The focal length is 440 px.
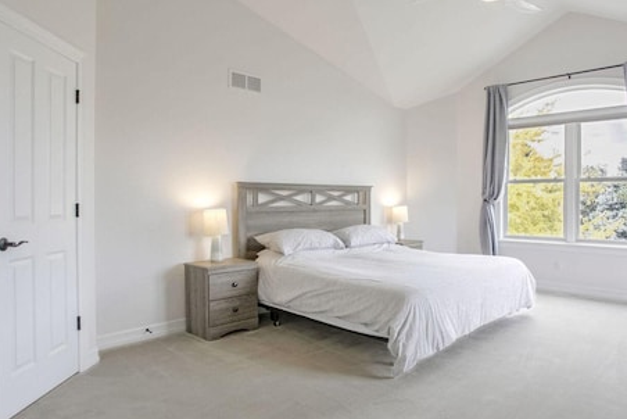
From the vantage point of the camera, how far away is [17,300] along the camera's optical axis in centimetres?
281

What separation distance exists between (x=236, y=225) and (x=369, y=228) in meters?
1.74

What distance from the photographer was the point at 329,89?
5771mm

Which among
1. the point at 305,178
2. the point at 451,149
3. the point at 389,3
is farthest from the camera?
the point at 451,149

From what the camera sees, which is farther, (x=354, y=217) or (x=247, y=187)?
(x=354, y=217)

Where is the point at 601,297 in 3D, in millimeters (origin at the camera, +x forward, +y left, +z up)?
(5257, -3597, -1100)

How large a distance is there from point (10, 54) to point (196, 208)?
205 centimetres

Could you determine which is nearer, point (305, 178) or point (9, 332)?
point (9, 332)

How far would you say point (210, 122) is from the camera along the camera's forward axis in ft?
15.0

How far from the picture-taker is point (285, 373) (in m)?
3.25

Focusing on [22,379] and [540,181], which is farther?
[540,181]

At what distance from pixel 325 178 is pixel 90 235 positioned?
295 cm

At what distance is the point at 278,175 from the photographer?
17.1ft

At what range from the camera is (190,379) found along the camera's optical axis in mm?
3196

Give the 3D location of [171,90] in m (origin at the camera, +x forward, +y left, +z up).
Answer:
(4.28, 1.32, 1.12)

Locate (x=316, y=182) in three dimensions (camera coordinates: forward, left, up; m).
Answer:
(5.65, -0.06, 0.35)

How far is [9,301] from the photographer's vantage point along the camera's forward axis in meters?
2.74

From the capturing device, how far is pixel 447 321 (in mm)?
3306

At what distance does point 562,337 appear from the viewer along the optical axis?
151 inches

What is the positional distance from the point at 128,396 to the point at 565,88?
5874 mm

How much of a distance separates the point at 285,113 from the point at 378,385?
3344mm

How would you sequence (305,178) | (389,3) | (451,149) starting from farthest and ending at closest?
(451,149) → (305,178) → (389,3)

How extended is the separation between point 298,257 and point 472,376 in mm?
2019
